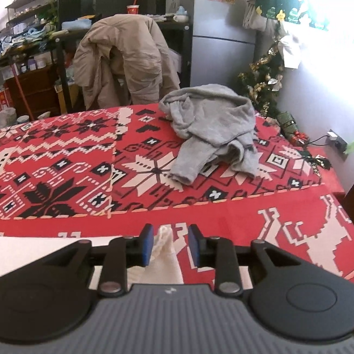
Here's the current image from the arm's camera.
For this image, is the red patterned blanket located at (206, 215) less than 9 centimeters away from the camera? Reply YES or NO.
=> NO
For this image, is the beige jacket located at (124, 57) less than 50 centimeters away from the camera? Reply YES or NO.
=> NO
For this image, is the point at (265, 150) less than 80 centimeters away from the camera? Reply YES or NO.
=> YES
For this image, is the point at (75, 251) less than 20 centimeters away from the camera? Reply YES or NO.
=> YES
